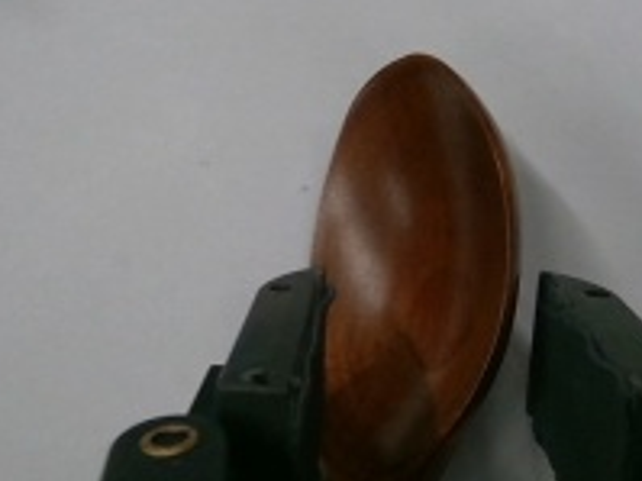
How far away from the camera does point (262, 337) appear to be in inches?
3.17

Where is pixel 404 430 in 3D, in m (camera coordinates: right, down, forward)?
(0.010, 0.023, 0.084)

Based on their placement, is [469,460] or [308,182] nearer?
[469,460]

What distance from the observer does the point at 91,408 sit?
0.124 m

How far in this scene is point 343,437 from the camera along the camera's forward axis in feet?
0.286

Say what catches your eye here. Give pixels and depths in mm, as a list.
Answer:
- brown wooden spoon (421, 227): 97 mm

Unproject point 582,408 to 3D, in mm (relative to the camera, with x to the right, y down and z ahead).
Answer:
(29, 18, 74)

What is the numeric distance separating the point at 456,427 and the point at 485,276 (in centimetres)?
2.0

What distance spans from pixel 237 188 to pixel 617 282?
7.2 centimetres

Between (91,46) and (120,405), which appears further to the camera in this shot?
(91,46)

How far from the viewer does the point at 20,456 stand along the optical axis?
12.3cm

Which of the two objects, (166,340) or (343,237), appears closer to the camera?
(343,237)

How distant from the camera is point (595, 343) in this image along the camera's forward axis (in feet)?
0.242

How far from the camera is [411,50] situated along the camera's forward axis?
145 mm

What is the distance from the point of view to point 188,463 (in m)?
0.062

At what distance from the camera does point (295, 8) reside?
158 mm

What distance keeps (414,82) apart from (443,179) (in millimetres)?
21

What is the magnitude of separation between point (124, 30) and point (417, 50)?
70 mm
